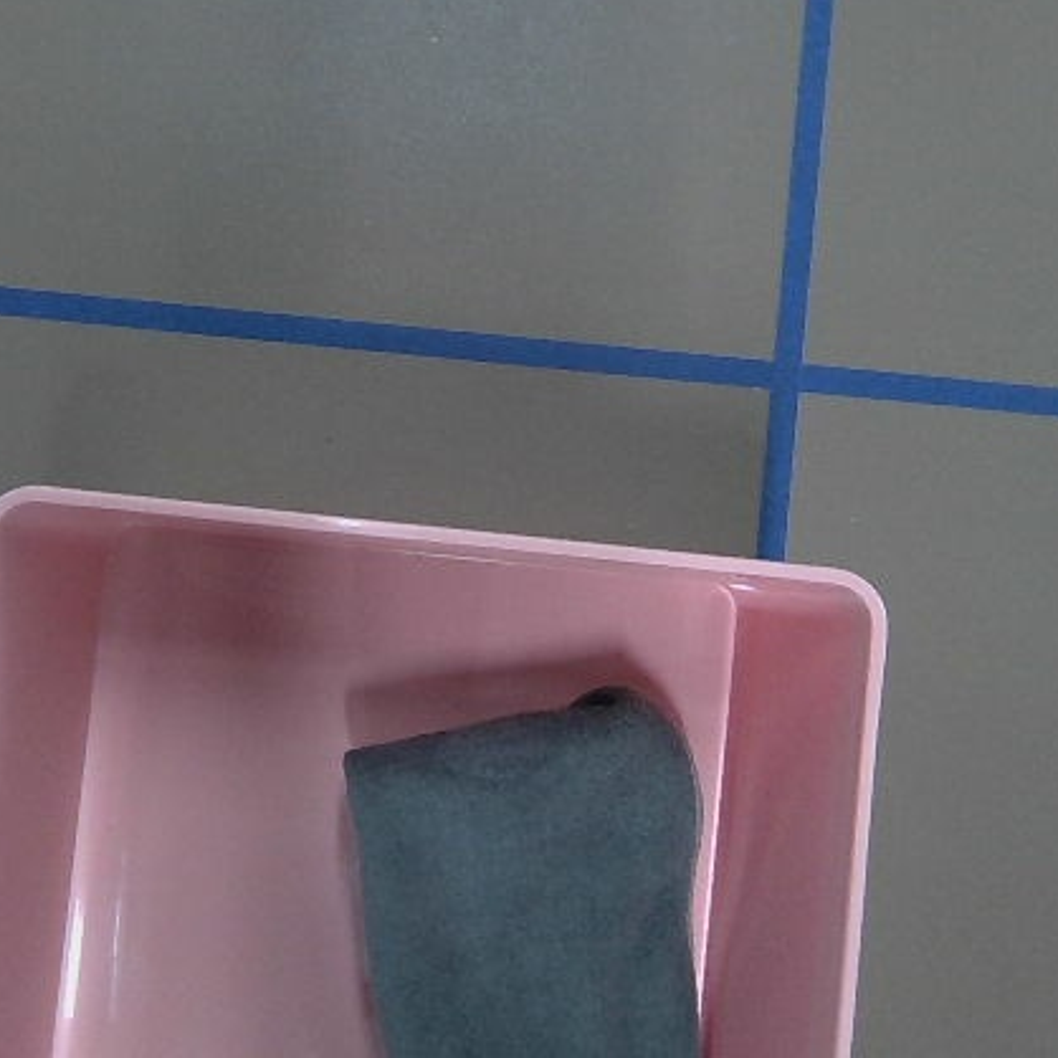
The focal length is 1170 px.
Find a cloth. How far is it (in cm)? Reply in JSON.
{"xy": [525, 841], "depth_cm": 38.5}
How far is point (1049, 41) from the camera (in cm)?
42.9
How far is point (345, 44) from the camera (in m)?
0.428
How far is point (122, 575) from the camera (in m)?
0.415
